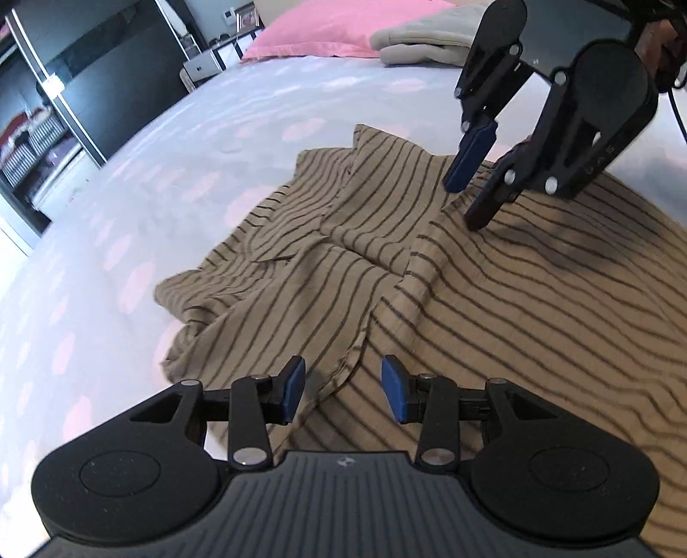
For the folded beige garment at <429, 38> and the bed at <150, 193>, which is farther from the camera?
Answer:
the bed
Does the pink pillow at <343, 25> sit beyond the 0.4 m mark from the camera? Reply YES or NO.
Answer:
YES
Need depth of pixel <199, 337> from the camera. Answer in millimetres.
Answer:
193 mm
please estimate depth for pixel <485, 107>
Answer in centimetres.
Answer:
16.8 cm
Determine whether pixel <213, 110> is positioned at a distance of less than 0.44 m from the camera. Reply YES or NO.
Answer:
NO
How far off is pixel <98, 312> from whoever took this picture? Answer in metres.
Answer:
0.329 m
